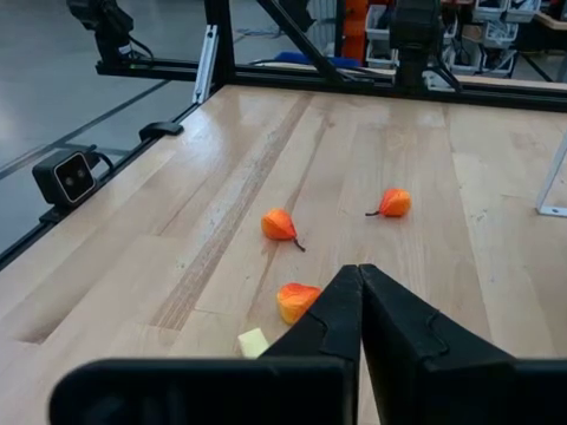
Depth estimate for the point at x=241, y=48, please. 3511mm
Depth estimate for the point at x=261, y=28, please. 4164mm
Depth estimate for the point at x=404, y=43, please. 650mm
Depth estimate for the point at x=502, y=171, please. 476mm
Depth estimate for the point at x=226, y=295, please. 328mm
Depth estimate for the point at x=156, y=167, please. 511mm
